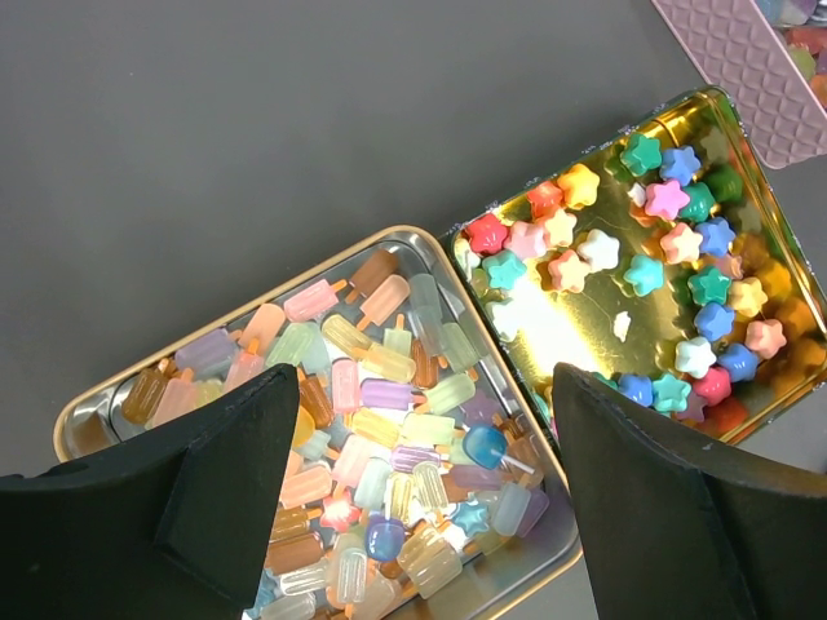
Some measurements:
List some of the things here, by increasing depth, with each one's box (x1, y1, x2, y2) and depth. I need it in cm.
star bead: [482, 249, 527, 289]; 27.3 cm
star bead: [465, 213, 508, 254]; 27.3 cm
star bead: [504, 221, 548, 261]; 27.6 cm
star bead: [451, 501, 488, 536]; 28.1 cm
star bead: [526, 181, 563, 220]; 28.1 cm
star bead: [548, 249, 591, 293]; 28.2 cm
star bead: [557, 164, 600, 209]; 28.4 cm
star bead: [578, 229, 620, 273]; 28.7 cm
star bead: [620, 133, 662, 176]; 28.9 cm
star bead: [644, 180, 689, 221]; 29.2 cm
star bead: [660, 146, 702, 186]; 29.2 cm
star bead: [660, 222, 703, 265]; 29.2 cm
star bead: [653, 373, 691, 415]; 29.3 cm
star bead: [623, 254, 664, 297]; 29.3 cm
star bead: [676, 336, 716, 378]; 29.5 cm
star bead: [694, 302, 735, 342]; 29.5 cm
star bead: [689, 266, 731, 306]; 29.6 cm
gold metal tray: [500, 88, 827, 443]; 29.6 cm
star bead: [729, 278, 768, 318]; 29.9 cm
star bead: [746, 319, 787, 359]; 30.3 cm

